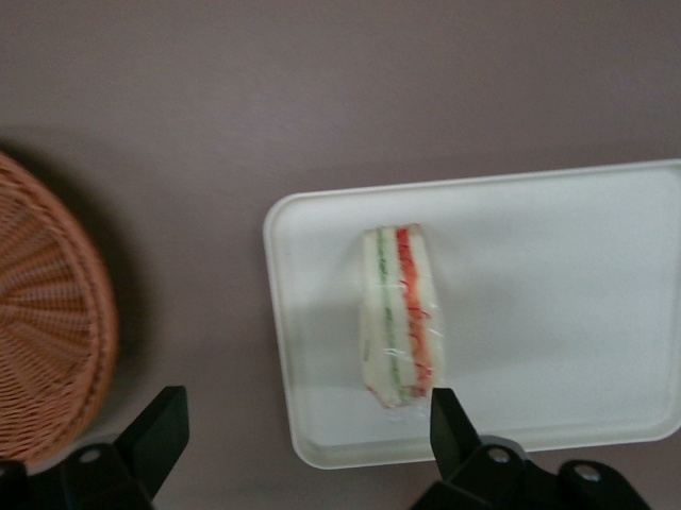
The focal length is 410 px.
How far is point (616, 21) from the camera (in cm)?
32.3
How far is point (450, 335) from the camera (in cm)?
37.9
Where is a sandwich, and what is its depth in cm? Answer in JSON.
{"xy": [399, 316], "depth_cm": 30.8}
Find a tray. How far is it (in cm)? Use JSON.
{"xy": [553, 320], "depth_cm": 37.6}
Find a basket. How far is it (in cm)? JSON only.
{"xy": [53, 320], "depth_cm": 35.9}
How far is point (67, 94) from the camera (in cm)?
33.2
